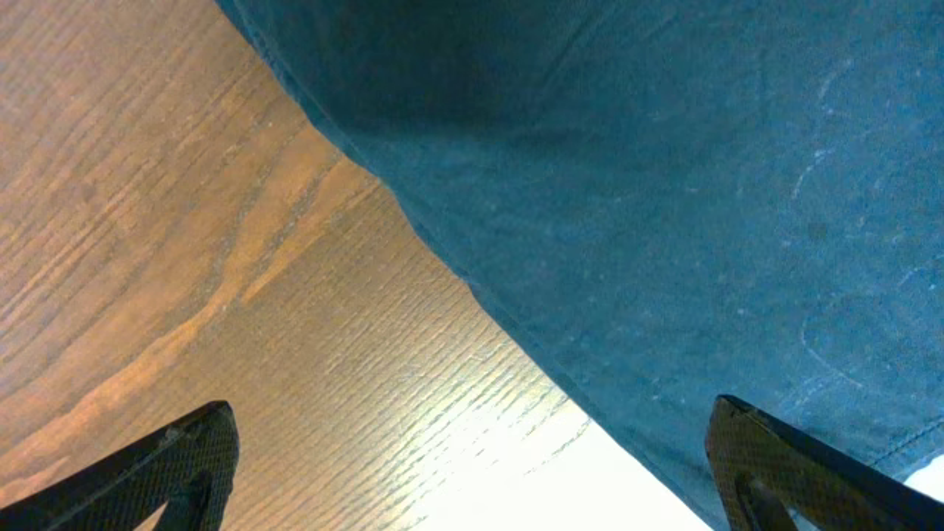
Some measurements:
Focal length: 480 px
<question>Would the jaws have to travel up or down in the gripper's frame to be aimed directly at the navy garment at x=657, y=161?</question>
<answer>Go up.</answer>
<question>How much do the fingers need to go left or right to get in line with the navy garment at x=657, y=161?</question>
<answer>It's 8.7 centimeters to the right.</answer>
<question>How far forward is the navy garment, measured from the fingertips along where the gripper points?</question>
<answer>The navy garment: 15.0 centimeters.</answer>
